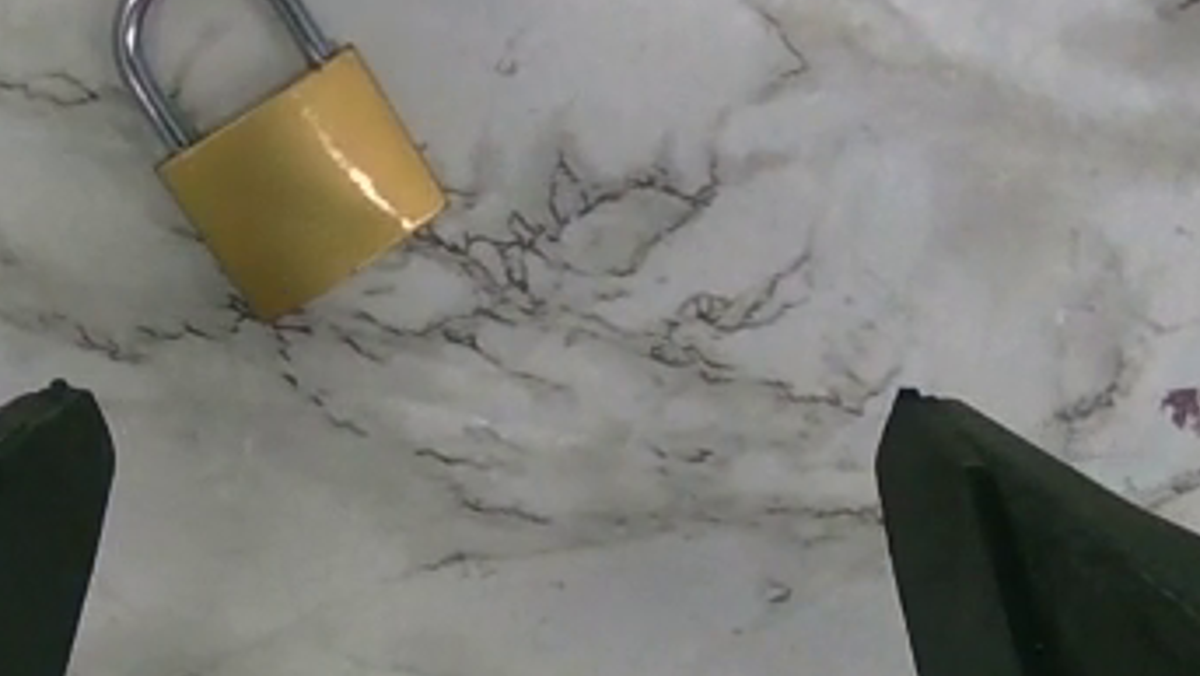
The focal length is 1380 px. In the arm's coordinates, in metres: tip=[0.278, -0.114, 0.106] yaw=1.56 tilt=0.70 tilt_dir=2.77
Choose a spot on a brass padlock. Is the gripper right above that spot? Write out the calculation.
Brass padlock: pixel (313, 183)
Going straight down, the gripper lands at: (375, 270)
Offset right in the image ≈ -0.009 m
Offset up in the image ≈ 0.015 m
Image right, in the arm's axes = (cos(yaw), sin(yaw)) = (cos(1.56), sin(1.56)) = (0.011, 1.000)
Image up, in the arm's axes = (-sin(yaw), cos(yaw)) = (-1.000, 0.011)
Move = offset right × image right + offset up × image up = -0.009 × (0.011, 1.000) + 0.015 × (-1.000, 0.011) = (-0.015, -0.009) m
Goal = tip + move = (0.278, -0.114) + (-0.015, -0.009) = (0.263, -0.123) m
Distance to move = √((-0.015)² + (-0.009)²) = 0.017 m
Lined up (within 0.02 m)? 0.017 < 0.02, so yes
